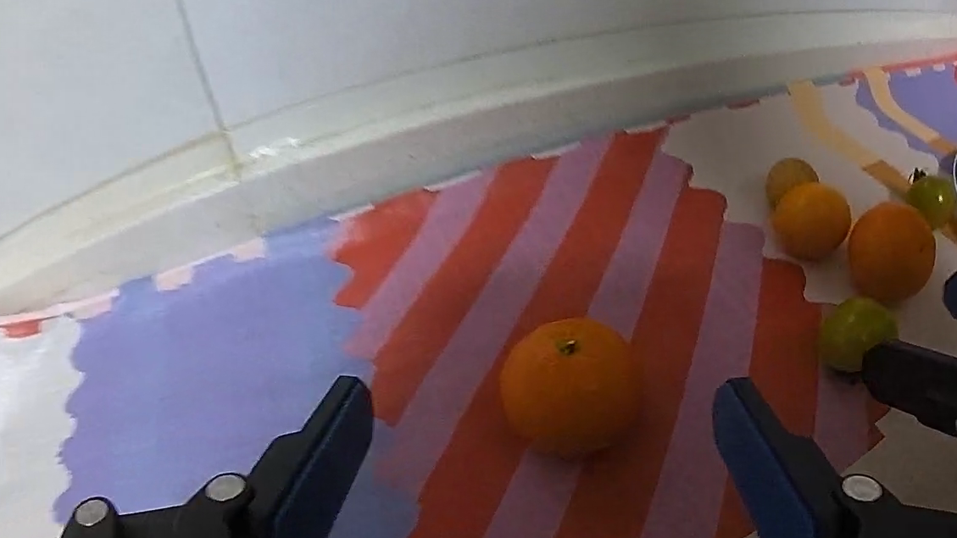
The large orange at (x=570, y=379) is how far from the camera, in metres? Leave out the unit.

0.136

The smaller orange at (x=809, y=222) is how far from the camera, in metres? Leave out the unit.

0.192

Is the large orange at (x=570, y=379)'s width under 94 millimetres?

yes

